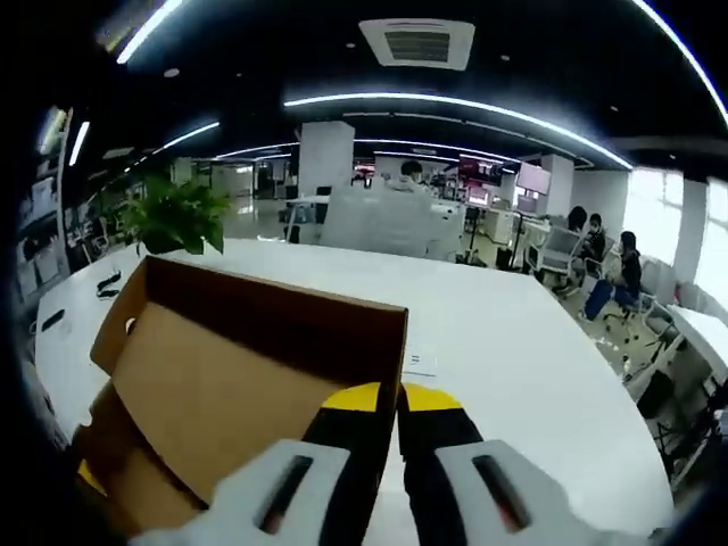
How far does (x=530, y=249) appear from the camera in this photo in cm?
247.6

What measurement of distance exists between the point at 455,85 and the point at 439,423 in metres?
3.610

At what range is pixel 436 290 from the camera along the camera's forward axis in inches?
26.08

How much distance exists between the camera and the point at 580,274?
2432 millimetres

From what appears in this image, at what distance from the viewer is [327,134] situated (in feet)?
15.561

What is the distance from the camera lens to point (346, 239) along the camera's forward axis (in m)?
1.005

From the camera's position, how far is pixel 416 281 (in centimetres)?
71.1

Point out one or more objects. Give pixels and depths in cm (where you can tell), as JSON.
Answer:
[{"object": "long white table", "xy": [512, 353], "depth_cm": 41.4}, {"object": "potted plant", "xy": [171, 216]}]

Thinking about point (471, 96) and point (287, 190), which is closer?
point (471, 96)

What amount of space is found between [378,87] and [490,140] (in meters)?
3.325

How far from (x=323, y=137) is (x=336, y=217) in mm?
4954

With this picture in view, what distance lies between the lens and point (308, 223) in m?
3.883

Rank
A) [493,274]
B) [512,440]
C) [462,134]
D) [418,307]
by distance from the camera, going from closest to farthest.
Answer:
[512,440] < [418,307] < [493,274] < [462,134]

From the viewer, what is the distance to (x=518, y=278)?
817 mm

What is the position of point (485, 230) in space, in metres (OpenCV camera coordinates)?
(2.493, -1.163, 5.415)

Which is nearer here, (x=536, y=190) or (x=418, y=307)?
(x=418, y=307)

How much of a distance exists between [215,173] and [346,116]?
339.7cm

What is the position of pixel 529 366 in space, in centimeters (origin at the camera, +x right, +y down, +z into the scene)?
(27.9, 17.0, 37.2)
